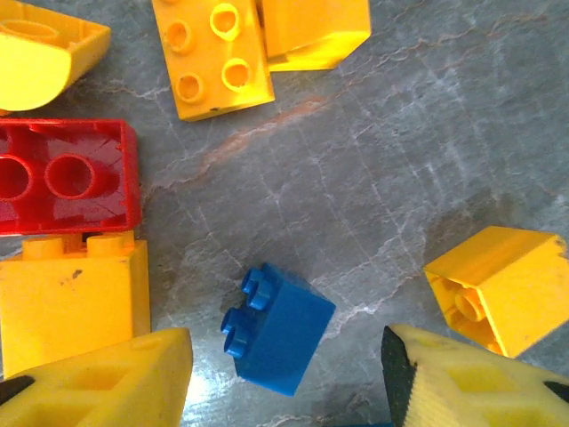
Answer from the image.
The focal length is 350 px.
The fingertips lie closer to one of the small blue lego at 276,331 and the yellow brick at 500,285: the small blue lego.
